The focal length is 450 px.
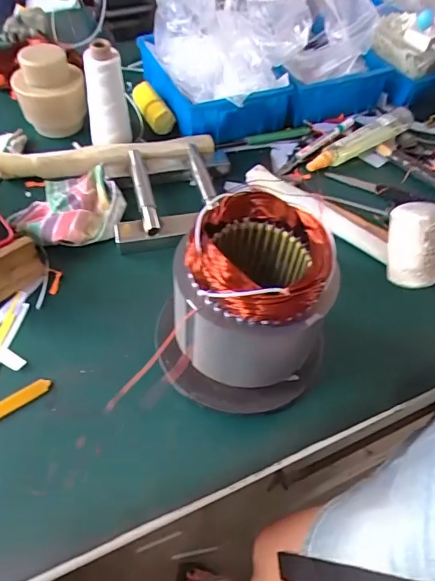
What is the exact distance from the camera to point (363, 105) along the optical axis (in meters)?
0.879

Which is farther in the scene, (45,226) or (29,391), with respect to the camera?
(45,226)

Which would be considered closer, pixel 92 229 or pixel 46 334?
pixel 46 334

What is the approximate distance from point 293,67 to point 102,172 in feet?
1.307

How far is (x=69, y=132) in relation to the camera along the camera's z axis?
0.799 meters

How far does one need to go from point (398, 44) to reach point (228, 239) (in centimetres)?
66.3

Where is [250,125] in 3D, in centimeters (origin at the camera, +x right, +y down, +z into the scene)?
(5.7, -28.6, 78.1)

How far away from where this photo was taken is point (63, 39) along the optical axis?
98.7cm

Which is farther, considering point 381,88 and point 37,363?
point 381,88

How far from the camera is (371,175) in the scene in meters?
0.755

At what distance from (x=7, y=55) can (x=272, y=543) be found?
2.967 feet

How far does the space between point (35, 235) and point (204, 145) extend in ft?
0.993

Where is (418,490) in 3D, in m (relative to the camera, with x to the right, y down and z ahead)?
(0.195, 0.194, 0.439)

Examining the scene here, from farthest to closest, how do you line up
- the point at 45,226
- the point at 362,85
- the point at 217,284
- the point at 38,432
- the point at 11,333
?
the point at 362,85
the point at 45,226
the point at 11,333
the point at 38,432
the point at 217,284

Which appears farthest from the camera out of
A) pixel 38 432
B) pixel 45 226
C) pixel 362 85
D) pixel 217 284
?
pixel 362 85

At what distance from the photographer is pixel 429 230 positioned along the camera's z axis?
39.3 cm

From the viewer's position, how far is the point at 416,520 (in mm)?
418

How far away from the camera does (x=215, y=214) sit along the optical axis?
42.7 cm

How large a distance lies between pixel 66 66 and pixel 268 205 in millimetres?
454

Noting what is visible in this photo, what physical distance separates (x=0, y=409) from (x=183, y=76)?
0.566 metres

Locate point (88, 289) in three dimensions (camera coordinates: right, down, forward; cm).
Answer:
(-16.9, -0.1, 59.4)

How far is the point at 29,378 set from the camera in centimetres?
50.2

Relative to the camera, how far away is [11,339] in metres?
0.533
